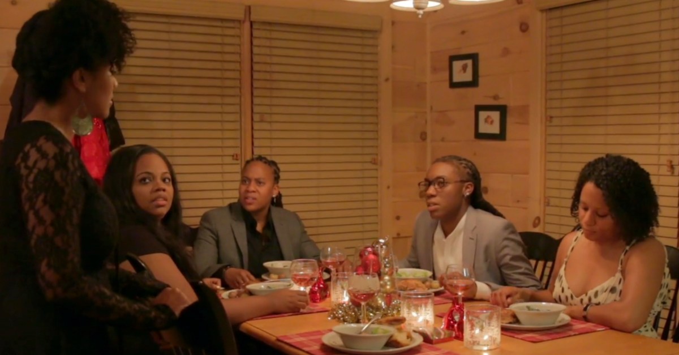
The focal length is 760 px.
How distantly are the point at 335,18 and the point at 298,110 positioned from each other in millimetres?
595

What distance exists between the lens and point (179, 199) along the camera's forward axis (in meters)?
2.62

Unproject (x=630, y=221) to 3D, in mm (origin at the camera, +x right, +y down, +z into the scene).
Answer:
(968, 145, 2514)

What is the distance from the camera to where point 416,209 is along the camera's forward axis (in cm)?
496

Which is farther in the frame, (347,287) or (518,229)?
(518,229)

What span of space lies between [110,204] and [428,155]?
3.48 meters

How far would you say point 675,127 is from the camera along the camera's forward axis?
3.50m

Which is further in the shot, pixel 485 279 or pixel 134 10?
pixel 134 10

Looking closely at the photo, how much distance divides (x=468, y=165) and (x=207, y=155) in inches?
64.6

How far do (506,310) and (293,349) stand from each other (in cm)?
70

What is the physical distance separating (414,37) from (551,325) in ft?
9.59

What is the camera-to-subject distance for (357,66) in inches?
185

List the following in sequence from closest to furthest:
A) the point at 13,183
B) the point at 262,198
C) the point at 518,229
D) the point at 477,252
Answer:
the point at 13,183 → the point at 477,252 → the point at 262,198 → the point at 518,229

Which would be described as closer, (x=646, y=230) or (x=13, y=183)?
(x=13, y=183)

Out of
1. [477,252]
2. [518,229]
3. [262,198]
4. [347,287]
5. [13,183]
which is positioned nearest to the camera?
[13,183]

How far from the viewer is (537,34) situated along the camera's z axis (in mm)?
4164

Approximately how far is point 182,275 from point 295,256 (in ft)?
4.96

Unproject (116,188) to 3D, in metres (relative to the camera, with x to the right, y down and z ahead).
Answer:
(-0.71, 0.03, 2.41)

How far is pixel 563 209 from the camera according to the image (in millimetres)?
4090

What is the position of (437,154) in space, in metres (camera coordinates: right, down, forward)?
(0.64, -0.15, 4.92)

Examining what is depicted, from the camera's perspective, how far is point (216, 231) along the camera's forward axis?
3590 mm

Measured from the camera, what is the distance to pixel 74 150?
157 cm

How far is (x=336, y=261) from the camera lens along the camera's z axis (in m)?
2.95
